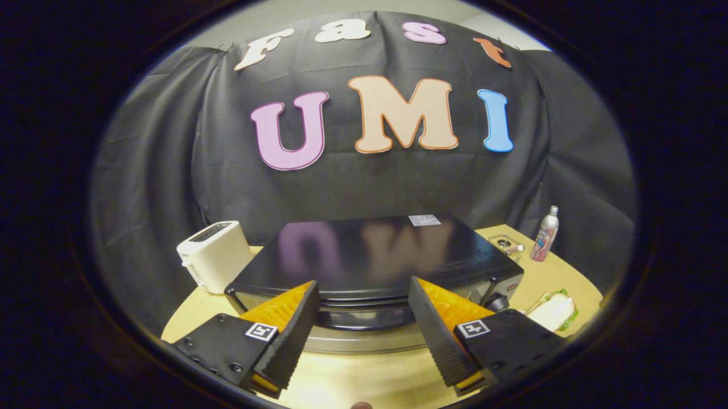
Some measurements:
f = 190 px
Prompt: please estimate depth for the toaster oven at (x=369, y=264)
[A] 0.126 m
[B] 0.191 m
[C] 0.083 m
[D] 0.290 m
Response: B

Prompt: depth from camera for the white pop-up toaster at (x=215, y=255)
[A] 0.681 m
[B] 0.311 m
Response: B

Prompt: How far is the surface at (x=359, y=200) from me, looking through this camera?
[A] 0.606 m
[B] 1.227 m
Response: A

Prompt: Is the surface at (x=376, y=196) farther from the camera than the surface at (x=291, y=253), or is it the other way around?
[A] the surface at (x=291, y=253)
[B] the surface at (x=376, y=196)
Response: B

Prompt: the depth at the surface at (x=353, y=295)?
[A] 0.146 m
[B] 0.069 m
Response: A

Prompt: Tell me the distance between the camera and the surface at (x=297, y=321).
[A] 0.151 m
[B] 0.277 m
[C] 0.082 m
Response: C

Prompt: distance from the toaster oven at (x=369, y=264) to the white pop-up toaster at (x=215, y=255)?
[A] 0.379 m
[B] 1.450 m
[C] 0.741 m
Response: A

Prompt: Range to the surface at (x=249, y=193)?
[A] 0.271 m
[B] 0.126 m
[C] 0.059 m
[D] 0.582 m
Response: D

